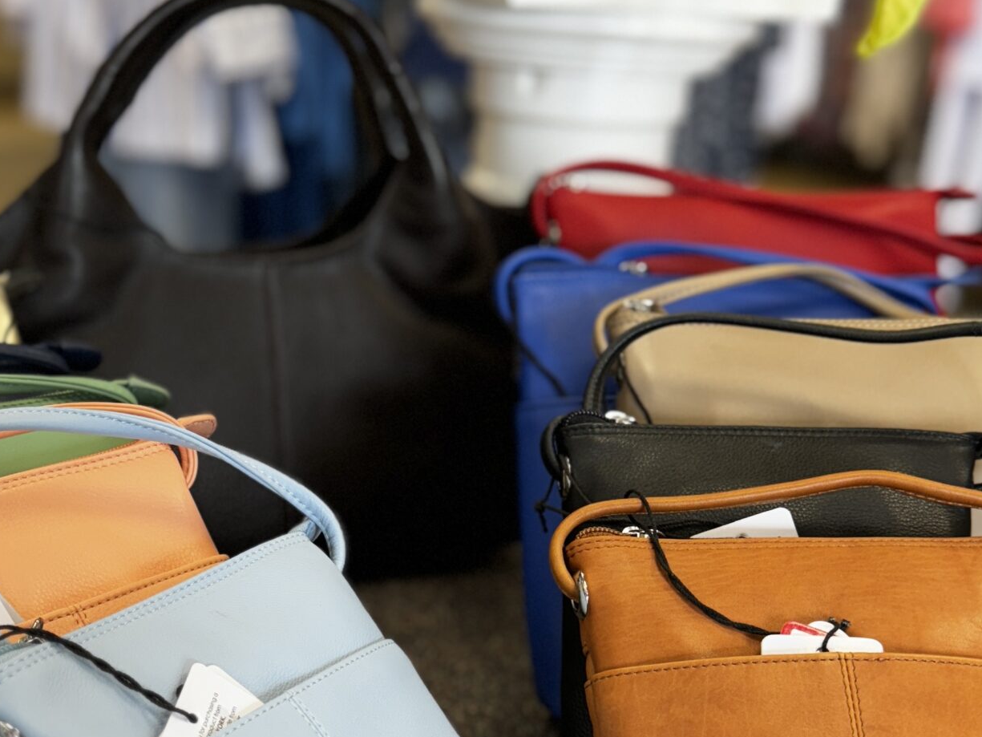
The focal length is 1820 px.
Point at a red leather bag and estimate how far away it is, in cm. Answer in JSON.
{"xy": [751, 220], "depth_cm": 96.7}
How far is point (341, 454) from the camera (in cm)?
93.9
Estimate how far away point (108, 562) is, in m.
0.67
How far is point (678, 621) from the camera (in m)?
0.65
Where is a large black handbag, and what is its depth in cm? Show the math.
Pixel: (288, 313)
Edge pixels: (59, 152), (509, 479)
Apparent span = √((509 - 59)² + (479 - 152)²) = 556 px
Actual span ≈ 28.4 cm
Distance from the camera = focal length × actual span / apparent span = 1820 × 28.4 / 556 = 93.0 cm
